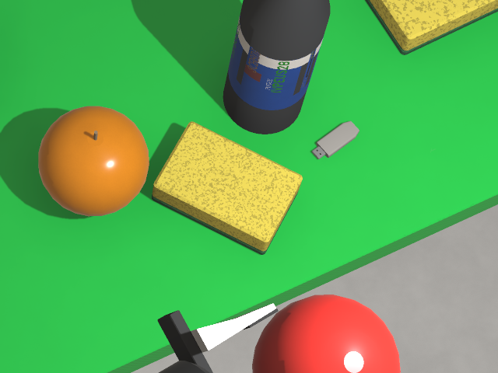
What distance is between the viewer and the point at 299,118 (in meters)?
1.311

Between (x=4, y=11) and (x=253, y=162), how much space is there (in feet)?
0.750

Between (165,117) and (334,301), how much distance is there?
17.28 inches

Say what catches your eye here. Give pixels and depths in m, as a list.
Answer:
- sponge (226, 187): 1.251 m

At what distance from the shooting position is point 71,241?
1.249 m

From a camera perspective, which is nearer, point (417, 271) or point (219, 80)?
point (219, 80)

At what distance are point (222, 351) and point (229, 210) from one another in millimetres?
957

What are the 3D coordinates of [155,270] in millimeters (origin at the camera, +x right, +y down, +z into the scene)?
(-67, 60, 1247)

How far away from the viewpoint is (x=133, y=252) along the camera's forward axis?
125.1 cm

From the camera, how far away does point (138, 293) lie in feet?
4.063

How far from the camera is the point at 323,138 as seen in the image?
1.300 meters

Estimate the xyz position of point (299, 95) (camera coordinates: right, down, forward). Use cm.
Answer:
(3.7, -6.6, 126.5)

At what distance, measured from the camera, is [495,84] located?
1343 mm

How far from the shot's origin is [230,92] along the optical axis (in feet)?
4.195

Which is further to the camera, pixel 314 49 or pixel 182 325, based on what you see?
pixel 314 49

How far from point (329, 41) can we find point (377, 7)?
4.6 cm

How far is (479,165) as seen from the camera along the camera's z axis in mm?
1312

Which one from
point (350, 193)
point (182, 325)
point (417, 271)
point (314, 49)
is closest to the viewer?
point (182, 325)
